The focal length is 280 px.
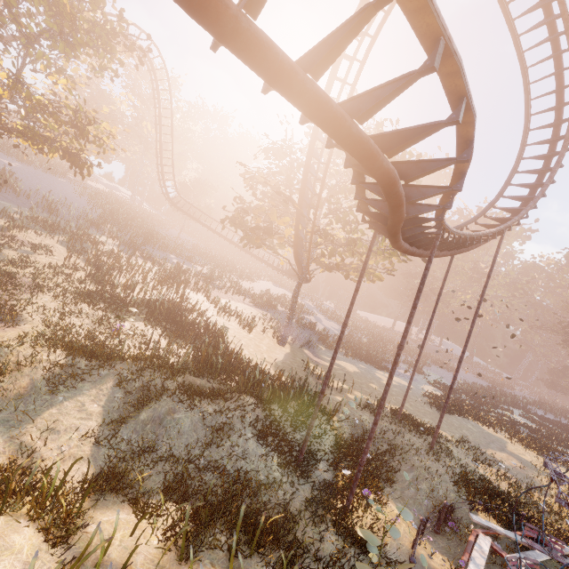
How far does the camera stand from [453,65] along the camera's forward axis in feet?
11.5

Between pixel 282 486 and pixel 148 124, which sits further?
pixel 148 124

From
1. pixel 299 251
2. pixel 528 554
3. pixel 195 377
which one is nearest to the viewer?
pixel 528 554

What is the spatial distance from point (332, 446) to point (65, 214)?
31.0m

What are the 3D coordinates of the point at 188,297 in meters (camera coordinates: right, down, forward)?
(-7.56, 1.02, 22.50)

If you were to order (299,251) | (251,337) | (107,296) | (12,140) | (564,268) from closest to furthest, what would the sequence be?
(107,296)
(299,251)
(251,337)
(12,140)
(564,268)

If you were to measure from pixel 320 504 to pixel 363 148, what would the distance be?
10.5 m

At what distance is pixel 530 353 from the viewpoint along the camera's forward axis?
226 feet

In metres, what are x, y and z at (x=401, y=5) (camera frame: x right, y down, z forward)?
(1.24, -2.95, 3.02)

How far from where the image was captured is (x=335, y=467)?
11391 millimetres

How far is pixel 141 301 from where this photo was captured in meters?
18.3

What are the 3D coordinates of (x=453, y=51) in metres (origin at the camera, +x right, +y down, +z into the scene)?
(2.01, -2.77, 3.38)

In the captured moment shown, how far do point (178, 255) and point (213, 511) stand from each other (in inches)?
1279

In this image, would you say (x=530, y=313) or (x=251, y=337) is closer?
(x=251, y=337)

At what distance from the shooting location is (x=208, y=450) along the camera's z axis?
32.3ft

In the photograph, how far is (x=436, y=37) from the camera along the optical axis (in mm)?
3246

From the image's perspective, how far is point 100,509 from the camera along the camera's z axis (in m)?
6.86

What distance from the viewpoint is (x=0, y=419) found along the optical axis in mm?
7969

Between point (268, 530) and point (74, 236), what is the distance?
82.7 ft

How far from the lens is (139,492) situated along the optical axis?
7.88 meters

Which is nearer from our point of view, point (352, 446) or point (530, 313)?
point (352, 446)

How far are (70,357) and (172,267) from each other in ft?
62.9

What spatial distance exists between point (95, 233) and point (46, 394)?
75.4 feet
